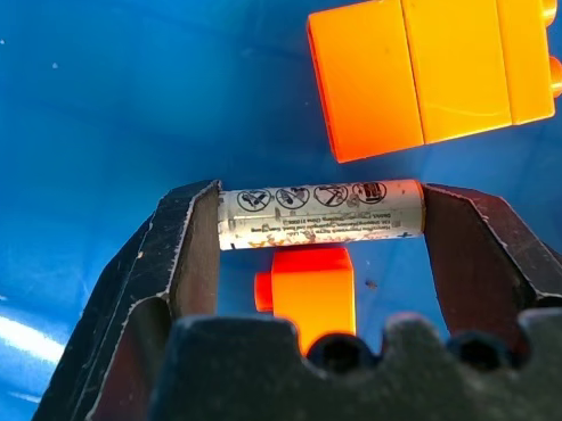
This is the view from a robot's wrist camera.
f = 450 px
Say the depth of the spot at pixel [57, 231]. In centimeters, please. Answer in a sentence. The z-distance from the camera to the spot at pixel [57, 231] is 11.6 centimeters.
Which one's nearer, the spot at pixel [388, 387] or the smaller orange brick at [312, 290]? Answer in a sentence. In this photo, of the spot at pixel [388, 387] and the smaller orange brick at [312, 290], the one closer to the camera is the spot at pixel [388, 387].
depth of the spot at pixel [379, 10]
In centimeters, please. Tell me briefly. The spot at pixel [379, 10] sits 8.4 centimeters from the camera.
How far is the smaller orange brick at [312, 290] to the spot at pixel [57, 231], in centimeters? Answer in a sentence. The real-world distance between the smaller orange brick at [312, 290] and the spot at pixel [57, 231] is approximately 6.8 centimeters.
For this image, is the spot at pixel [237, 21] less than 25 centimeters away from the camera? yes
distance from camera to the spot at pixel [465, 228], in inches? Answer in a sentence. The range from the camera to the spot at pixel [465, 228] is 3.5 inches.
